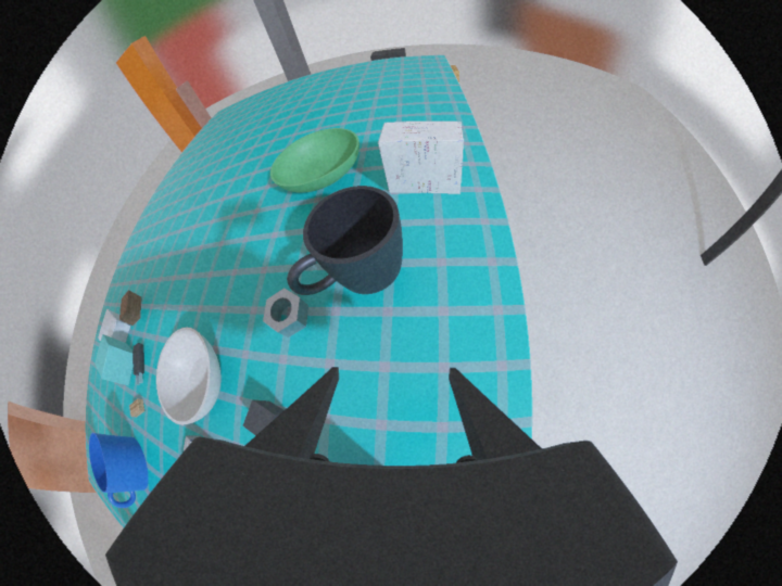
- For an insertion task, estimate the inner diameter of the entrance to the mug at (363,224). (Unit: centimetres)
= 7
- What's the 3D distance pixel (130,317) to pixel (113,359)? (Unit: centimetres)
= 8
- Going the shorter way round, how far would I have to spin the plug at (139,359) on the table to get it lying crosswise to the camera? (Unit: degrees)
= 66
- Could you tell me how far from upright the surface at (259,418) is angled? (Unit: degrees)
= 90
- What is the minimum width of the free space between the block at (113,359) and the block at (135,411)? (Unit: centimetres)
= 4
